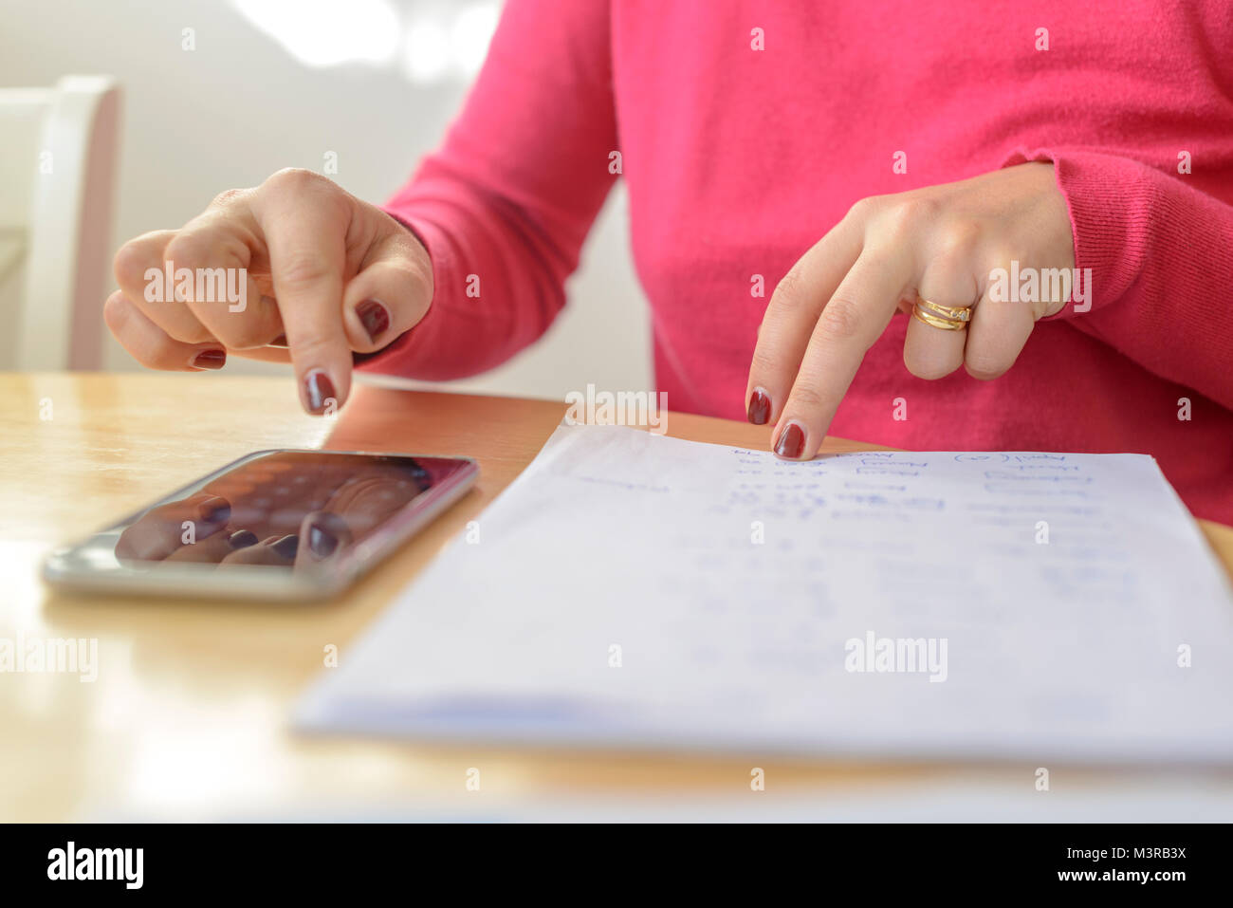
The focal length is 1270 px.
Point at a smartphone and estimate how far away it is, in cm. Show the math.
Pixel: (269, 528)
Endpoints: (44, 576), (476, 476)
Span in the image = √((476 - 44)² + (576 - 476)²) = 443 px
True span ≈ 12.3 cm
Distance = focal length × true span / span in the image = 1270 × 12.3 / 443 = 35.3 cm
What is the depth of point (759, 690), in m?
0.28
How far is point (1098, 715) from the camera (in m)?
0.27
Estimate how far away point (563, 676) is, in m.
0.28
